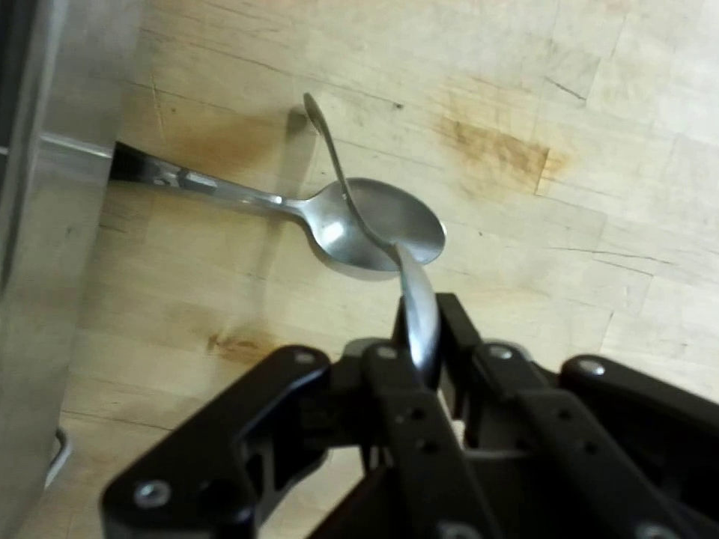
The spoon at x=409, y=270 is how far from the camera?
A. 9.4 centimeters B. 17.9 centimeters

B

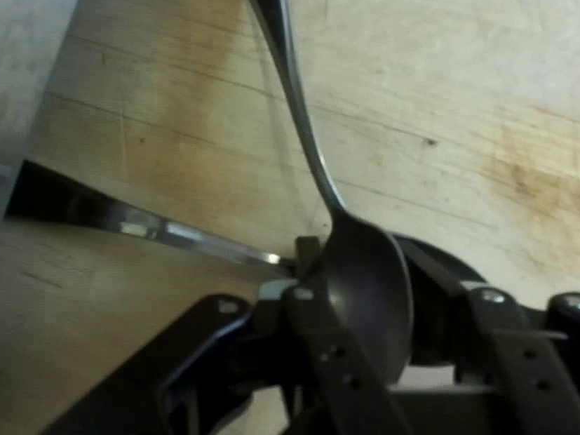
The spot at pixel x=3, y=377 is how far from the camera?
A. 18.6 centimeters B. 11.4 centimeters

A

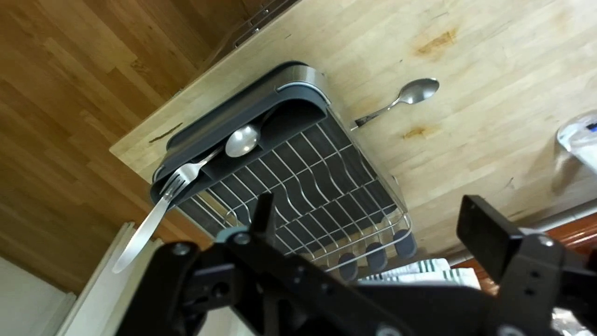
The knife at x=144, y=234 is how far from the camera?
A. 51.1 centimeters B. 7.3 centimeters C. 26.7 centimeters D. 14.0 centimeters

A

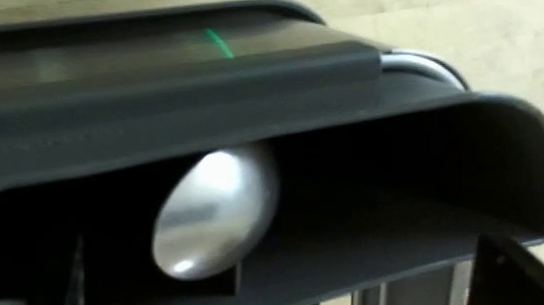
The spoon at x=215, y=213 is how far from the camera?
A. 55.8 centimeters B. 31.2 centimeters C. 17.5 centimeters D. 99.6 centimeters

C

